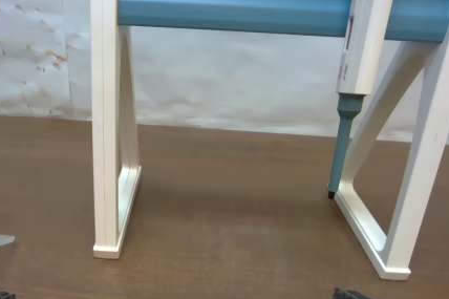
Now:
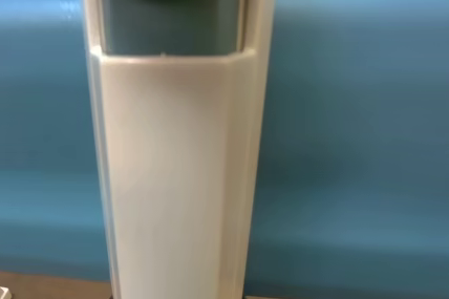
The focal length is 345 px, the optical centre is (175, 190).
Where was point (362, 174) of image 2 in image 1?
out of view
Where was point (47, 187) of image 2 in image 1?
out of view
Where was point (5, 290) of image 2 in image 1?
[137, 165]
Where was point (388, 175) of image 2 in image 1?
out of view
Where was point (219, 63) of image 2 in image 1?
out of view
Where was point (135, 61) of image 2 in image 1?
out of view
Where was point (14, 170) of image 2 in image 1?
out of view
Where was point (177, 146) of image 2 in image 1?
out of view
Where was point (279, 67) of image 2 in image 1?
out of view
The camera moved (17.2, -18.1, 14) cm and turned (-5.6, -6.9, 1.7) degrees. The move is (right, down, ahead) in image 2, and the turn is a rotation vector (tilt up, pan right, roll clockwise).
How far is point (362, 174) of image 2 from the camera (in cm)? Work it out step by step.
Match in image 1: out of view, so can't triangulate
Estimated depth ~ 7.7 cm
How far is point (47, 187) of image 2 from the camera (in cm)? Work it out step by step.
Match in image 1: out of view, so can't triangulate
Estimated depth ~ 9.2 cm
